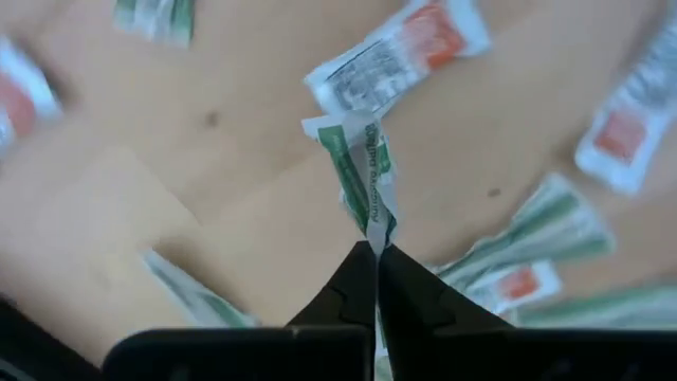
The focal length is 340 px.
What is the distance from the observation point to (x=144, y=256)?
162mm

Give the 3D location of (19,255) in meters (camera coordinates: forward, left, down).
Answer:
(0.161, 0.153, 0.029)

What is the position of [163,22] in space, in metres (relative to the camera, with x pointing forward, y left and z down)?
(0.117, 0.061, -0.059)

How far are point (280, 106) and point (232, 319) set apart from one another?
11.3cm

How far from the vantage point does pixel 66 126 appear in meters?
0.135

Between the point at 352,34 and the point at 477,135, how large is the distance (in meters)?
0.060

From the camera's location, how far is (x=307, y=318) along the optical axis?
2.39 inches

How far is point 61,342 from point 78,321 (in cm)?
2.1

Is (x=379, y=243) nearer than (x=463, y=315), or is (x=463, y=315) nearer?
(x=463, y=315)

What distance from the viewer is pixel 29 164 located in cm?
14.2

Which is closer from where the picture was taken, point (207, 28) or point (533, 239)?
point (207, 28)

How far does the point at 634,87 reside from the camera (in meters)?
0.121

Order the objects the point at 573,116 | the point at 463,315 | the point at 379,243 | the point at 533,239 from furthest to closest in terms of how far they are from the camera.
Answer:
the point at 533,239
the point at 573,116
the point at 379,243
the point at 463,315

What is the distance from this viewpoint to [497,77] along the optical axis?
0.397 feet

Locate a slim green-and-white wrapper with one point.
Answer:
(360, 170)

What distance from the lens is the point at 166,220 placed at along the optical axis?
0.153 meters

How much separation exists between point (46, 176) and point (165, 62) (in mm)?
77

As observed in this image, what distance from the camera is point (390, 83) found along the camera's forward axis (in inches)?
4.72
